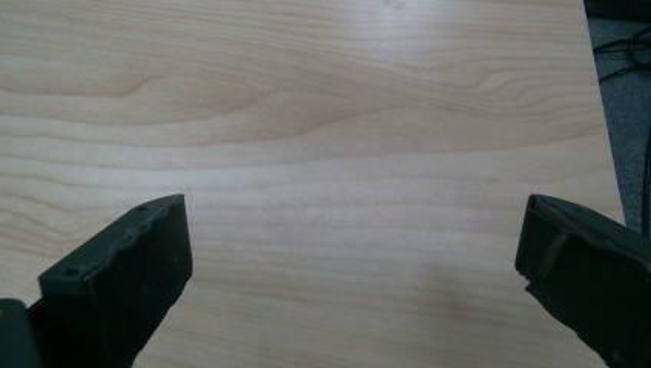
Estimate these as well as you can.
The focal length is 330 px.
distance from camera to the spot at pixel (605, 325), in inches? 2.4 inches.
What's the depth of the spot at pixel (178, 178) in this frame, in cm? 13.2 centimetres.
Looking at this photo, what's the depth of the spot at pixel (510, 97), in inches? 5.7 inches.
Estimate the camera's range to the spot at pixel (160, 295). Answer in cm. 7.3 centimetres.
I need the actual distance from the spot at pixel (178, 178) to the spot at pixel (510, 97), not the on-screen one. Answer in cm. 14.5 centimetres.
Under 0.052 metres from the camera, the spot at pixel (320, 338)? No.
